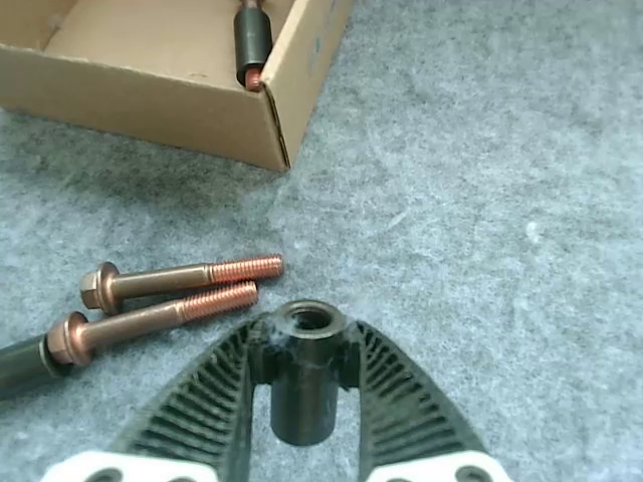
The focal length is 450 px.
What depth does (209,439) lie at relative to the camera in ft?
0.267

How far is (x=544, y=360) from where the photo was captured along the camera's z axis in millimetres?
162

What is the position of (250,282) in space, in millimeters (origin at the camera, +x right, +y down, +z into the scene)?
(-32, 16, 175)

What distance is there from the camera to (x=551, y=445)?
152mm

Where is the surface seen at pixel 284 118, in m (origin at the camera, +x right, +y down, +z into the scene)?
(-0.019, -0.047, 0.174)

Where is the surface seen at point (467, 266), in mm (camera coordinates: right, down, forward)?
(53, 10, 177)

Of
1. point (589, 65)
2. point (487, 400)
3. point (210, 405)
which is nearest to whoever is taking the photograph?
point (210, 405)

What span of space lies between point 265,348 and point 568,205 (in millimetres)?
142

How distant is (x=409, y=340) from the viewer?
0.168 metres

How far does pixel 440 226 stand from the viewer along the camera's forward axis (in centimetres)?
18.5

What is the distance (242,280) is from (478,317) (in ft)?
0.302

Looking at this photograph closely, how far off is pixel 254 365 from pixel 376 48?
0.175 m

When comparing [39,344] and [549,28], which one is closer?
[39,344]

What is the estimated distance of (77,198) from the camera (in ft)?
0.657

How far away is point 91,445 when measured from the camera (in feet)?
0.525

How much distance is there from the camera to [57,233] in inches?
7.63

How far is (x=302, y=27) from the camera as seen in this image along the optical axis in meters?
0.168

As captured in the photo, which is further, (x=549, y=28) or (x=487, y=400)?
(x=549, y=28)

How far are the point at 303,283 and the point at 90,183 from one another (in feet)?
0.355

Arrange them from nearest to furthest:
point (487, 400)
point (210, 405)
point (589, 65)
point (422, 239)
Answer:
point (210, 405)
point (487, 400)
point (422, 239)
point (589, 65)

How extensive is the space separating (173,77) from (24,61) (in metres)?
0.066

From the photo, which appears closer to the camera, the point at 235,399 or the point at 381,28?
the point at 235,399

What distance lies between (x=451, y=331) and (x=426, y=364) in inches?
0.60
